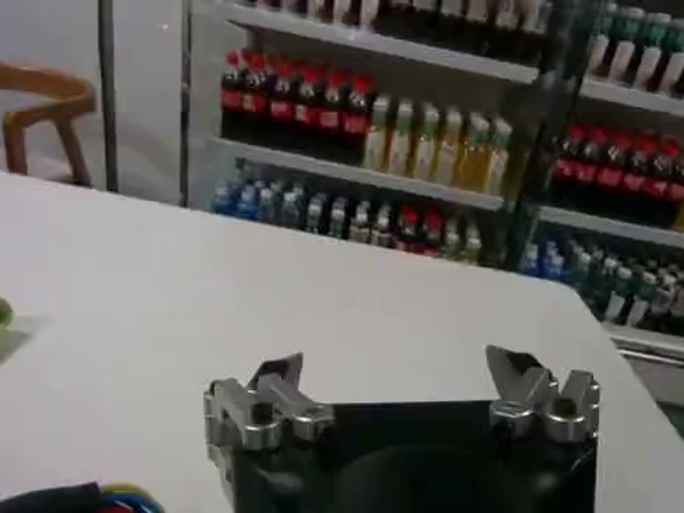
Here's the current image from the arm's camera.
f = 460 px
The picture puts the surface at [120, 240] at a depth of fifty-eight centimetres.
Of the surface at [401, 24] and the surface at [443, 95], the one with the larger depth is the surface at [443, 95].
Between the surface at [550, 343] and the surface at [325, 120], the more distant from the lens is the surface at [325, 120].
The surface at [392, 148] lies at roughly one hundred thirty-four centimetres from the camera.
